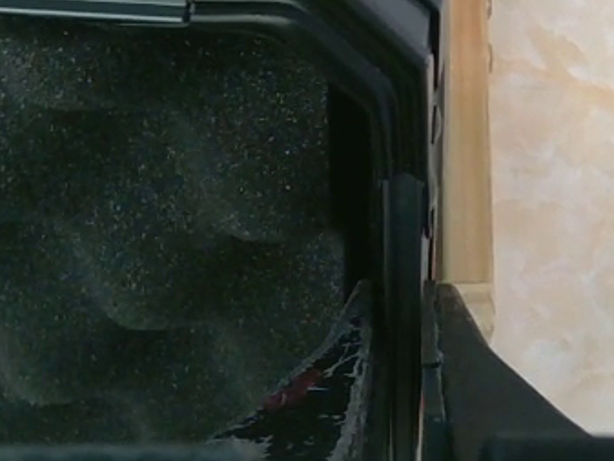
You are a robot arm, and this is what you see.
Could you check which is nearer to the camera, the spot at pixel (334, 248) or the spot at pixel (511, 274)? Format: JSON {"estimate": "spot at pixel (334, 248)"}
The spot at pixel (82, 248): less than 8 cm from camera? Format: JSON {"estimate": false}
Work out how far the spot at pixel (226, 93) is from the camera's viewpoint. (Unit: centimetres) Format: JSON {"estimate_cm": 11.9}
Verify: the spot at pixel (51, 128) has smaller depth from the camera than the spot at pixel (613, 119). Format: JSON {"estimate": true}
Please tell me the depth of the spot at pixel (587, 328) as seen from the camera. (Unit: centimetres) Format: JSON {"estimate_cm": 28.4}
Now find how far the spot at pixel (51, 128) is from the spot at pixel (82, 248). (Unit: centimetres) Format: JSON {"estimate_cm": 2.6}
How far is it from the spot at pixel (511, 274) over to the spot at pixel (226, 93), in centimetres? Format: JSON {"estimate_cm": 20.1}
